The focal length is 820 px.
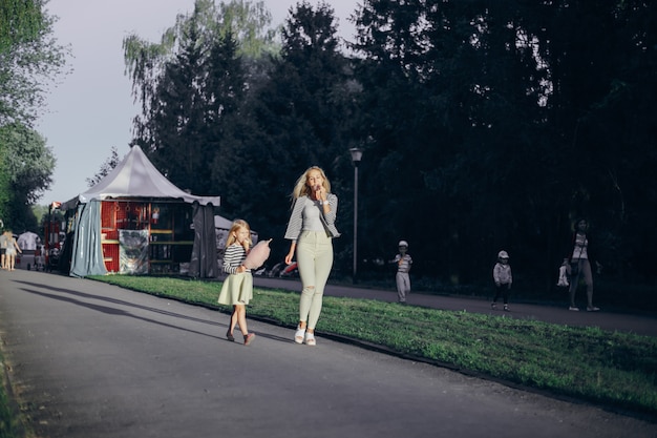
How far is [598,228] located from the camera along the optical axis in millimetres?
22594

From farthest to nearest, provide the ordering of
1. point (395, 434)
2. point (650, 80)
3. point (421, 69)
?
1. point (421, 69)
2. point (650, 80)
3. point (395, 434)

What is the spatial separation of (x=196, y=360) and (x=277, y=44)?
187 ft

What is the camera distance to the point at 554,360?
8.84 meters

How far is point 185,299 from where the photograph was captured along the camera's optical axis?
1645cm

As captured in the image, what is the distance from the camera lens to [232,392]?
671 centimetres

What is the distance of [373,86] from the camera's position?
1264 inches

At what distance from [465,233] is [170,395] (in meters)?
25.2

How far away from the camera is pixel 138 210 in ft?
98.3

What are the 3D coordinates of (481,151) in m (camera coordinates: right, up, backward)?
(4.63, 2.04, -24.75)

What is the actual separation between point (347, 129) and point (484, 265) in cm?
928

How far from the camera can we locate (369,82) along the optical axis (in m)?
32.0

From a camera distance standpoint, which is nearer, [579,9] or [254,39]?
[579,9]

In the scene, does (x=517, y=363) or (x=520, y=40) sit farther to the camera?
(x=520, y=40)

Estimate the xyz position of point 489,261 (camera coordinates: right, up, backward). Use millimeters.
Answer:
(5921, -1543, -30016)

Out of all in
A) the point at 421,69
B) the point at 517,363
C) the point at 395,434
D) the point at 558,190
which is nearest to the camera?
the point at 395,434

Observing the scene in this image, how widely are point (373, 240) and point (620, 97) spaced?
14.1 meters

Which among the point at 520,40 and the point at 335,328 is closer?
the point at 335,328

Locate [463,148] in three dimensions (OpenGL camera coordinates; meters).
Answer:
(4.40, 2.29, -26.64)

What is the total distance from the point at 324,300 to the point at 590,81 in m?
11.1

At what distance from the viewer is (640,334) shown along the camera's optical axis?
41.9ft

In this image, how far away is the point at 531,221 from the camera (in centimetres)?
2559

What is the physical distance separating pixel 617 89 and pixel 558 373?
13432 mm
